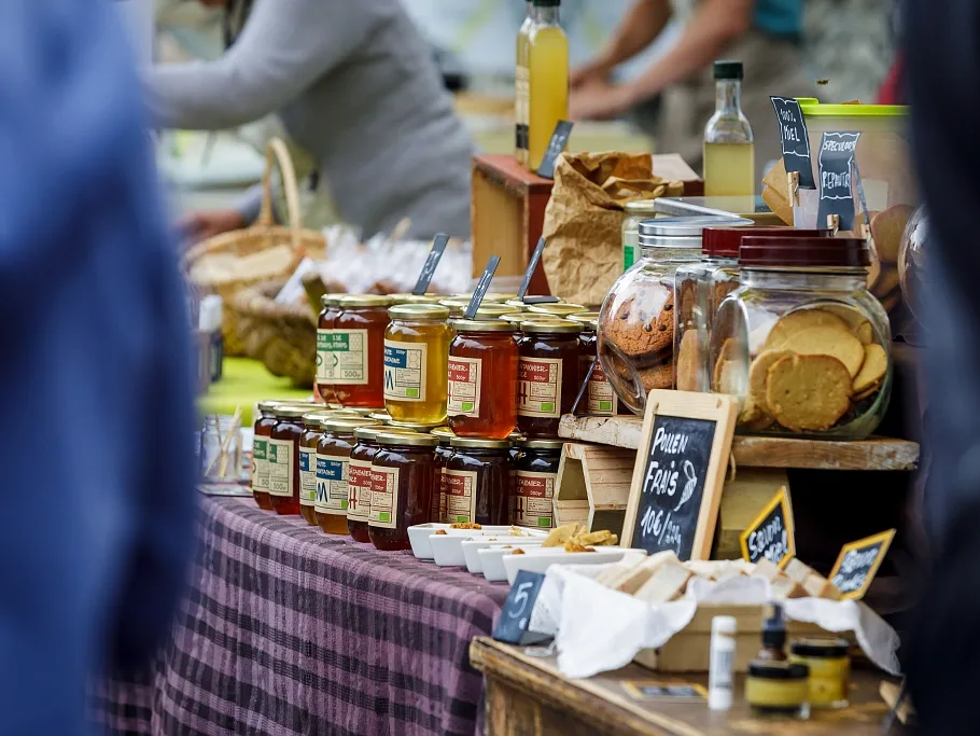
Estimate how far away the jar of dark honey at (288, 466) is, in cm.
462.9
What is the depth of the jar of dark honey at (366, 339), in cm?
457.7
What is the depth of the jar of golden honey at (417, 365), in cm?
425.3
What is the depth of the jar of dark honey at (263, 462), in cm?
472.5
